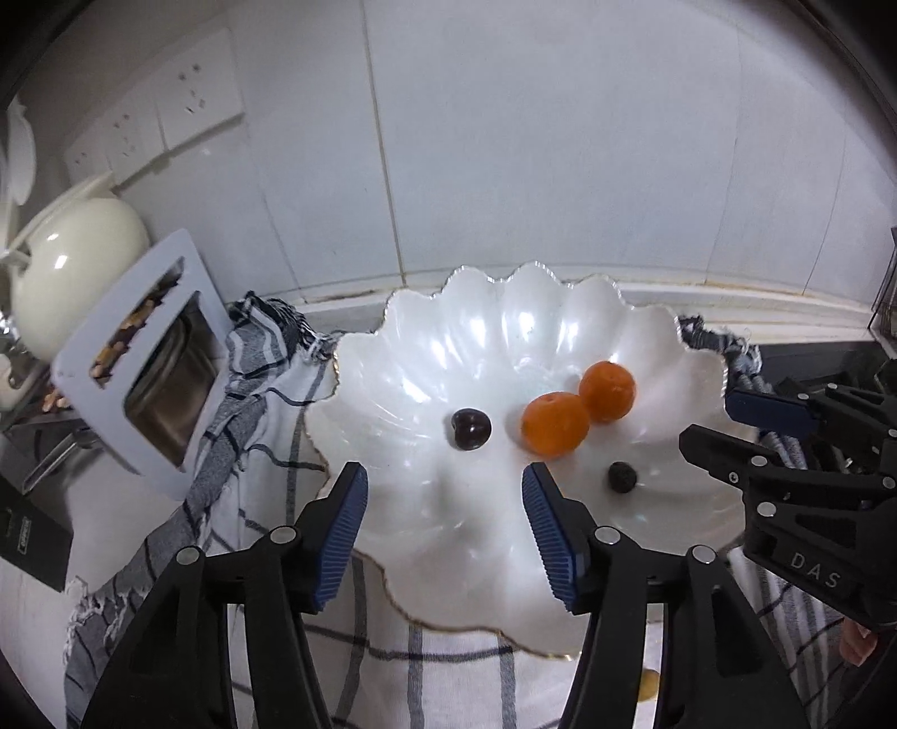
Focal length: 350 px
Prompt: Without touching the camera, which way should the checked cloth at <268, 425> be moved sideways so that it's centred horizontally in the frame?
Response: right

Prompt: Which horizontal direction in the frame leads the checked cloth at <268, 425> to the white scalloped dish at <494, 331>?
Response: right

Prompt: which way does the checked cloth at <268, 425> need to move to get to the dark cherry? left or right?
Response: right

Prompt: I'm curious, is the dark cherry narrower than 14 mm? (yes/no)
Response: No

